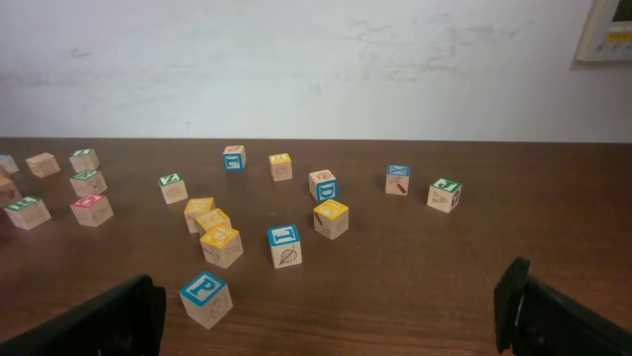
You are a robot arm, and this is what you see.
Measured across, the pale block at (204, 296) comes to 4 cm.
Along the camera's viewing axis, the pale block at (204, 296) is 27 cm out.
